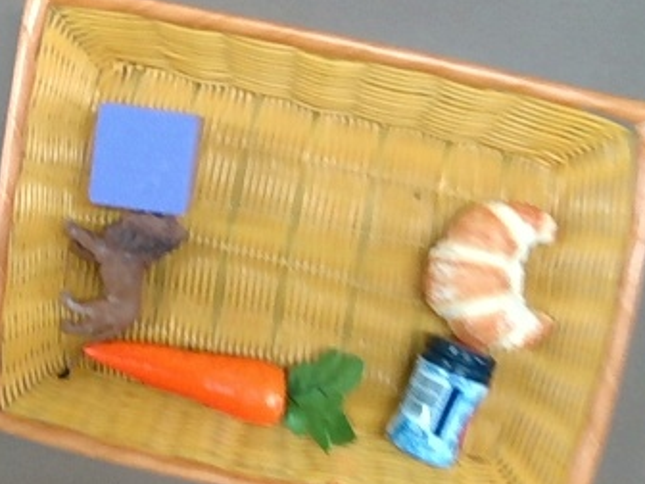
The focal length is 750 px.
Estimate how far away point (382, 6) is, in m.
0.502
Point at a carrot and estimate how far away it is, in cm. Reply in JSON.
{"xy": [302, 396], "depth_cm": 49.6}
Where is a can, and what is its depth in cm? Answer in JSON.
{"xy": [450, 377], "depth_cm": 47.4}
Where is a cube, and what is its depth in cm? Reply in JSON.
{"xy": [143, 154], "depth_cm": 44.8}
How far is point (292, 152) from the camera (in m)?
0.507
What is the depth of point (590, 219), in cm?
47.2
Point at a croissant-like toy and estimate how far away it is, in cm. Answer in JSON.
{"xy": [477, 266], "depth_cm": 46.5}
